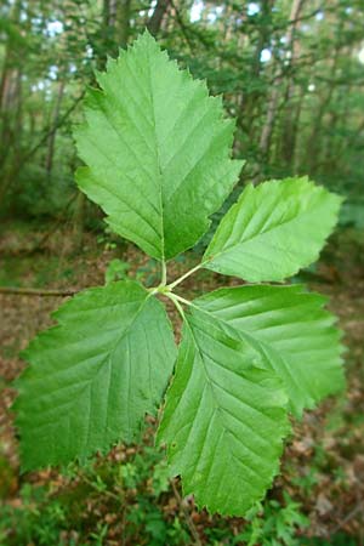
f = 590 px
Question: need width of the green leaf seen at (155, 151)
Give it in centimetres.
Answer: 6.0cm

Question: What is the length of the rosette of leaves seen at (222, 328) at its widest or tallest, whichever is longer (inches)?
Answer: 7.0in

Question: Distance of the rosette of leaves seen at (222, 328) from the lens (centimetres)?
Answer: 22.8cm

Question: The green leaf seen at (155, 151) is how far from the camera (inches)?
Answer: 8.9in

